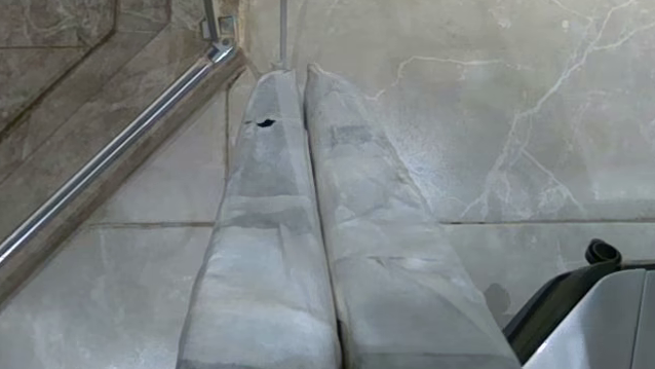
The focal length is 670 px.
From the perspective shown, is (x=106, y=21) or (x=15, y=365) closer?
(x=15, y=365)

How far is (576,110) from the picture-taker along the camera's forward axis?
0.727 m

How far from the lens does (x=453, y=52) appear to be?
28.45 inches

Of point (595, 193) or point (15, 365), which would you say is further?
point (595, 193)

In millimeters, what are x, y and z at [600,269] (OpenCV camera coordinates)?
(167, 52, 449)

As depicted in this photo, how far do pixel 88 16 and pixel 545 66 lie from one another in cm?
48.9

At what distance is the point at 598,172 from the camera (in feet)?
2.357

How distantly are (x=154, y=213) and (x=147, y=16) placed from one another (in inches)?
8.26

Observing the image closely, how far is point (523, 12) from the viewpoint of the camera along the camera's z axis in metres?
0.739

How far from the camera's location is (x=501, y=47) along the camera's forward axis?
0.730 m

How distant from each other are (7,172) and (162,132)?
6.26 inches

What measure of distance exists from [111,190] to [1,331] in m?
0.168

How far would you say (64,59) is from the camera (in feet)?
2.151

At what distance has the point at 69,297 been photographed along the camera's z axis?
2.062 feet

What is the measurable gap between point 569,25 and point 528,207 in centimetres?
20.7

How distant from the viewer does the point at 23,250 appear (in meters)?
0.596

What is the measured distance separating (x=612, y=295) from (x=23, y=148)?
526mm

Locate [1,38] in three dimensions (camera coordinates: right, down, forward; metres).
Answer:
(-0.345, -0.152, 0.649)

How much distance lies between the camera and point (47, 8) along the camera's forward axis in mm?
663

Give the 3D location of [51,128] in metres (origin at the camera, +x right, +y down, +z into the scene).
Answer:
(-0.281, -0.055, 0.640)
